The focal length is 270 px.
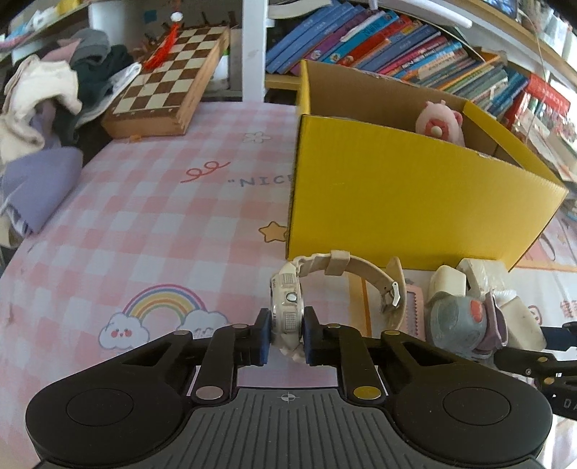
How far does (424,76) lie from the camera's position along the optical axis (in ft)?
1.464

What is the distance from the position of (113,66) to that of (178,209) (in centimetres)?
40.9

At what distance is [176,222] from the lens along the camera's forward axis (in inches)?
9.15

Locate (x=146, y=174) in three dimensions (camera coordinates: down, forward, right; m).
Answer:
(-0.089, 0.282, -0.171)

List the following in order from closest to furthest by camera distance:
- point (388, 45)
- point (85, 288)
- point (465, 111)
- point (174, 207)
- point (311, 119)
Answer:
point (311, 119) → point (85, 288) → point (174, 207) → point (465, 111) → point (388, 45)

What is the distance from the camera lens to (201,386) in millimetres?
61

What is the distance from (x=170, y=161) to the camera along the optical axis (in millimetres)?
302

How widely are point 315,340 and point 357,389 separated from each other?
0.037 m

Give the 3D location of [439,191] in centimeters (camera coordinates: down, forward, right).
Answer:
(-3.7, 15.1, 9.6)

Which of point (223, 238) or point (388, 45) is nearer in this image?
point (223, 238)

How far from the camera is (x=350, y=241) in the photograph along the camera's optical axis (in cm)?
19.1

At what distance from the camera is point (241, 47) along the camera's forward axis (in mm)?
426

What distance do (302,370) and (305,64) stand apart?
30.3 cm

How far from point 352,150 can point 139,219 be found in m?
0.205

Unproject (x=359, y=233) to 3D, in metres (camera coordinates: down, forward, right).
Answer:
(-0.011, 0.185, 0.049)

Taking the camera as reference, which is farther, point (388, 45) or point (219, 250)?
point (388, 45)

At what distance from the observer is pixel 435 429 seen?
0.137ft

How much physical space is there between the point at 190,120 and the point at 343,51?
1.122ft

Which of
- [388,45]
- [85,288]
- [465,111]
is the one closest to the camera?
[85,288]

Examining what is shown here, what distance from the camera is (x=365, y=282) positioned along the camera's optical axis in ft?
0.669

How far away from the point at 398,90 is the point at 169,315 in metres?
0.349

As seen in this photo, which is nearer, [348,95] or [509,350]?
[509,350]

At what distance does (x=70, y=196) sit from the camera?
0.822 feet
